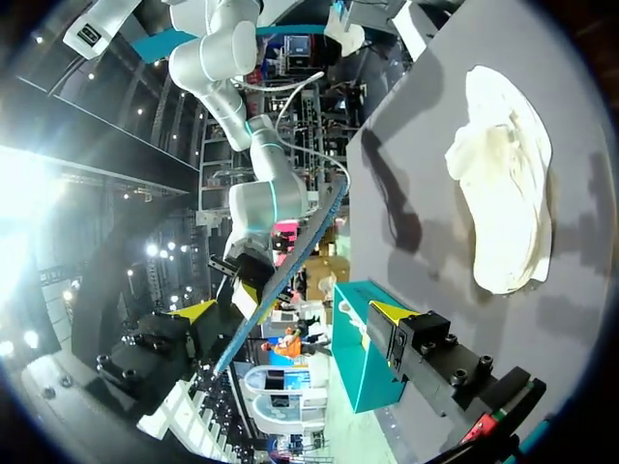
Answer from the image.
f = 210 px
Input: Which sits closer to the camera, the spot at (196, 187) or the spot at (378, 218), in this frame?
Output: The spot at (378, 218).
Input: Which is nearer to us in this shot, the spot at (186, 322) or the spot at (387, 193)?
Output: The spot at (186, 322).
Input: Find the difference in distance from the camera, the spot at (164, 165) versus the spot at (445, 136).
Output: 397.1 cm.
